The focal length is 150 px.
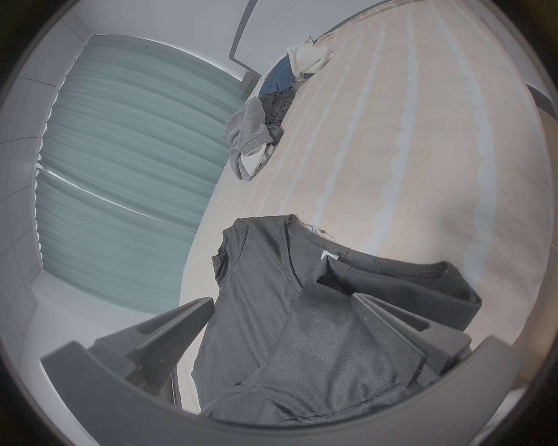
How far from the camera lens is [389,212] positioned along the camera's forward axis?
0.358ft

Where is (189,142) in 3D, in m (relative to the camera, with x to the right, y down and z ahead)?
(-0.885, -0.801, 1.255)

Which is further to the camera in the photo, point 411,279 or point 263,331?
point 263,331

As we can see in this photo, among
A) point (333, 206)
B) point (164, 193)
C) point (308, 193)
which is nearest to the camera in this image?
point (333, 206)

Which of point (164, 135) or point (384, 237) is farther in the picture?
point (164, 135)

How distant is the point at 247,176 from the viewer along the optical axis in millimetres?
420

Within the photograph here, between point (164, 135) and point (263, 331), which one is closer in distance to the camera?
point (263, 331)

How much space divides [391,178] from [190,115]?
1.744 metres

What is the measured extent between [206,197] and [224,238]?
1344 millimetres

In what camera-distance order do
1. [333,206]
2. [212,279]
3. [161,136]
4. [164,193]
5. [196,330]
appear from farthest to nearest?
[164,193], [161,136], [212,279], [333,206], [196,330]

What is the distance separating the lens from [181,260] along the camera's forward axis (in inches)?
65.82

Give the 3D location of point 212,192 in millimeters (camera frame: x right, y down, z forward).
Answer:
(-732, -338, 1551)

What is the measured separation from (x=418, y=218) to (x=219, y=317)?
1.248ft

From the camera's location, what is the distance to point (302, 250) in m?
0.174

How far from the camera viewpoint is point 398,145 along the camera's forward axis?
0.112m

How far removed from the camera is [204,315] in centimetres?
7.8

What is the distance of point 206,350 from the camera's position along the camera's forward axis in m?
0.299

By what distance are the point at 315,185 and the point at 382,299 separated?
0.155 metres

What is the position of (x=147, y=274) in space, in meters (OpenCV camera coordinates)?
(-1.704, 0.661, 1.507)

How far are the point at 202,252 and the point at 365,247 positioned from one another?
28.79 inches

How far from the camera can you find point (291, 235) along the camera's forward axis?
19.9 centimetres

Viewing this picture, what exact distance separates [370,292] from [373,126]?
179mm

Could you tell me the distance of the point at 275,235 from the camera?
0.221m
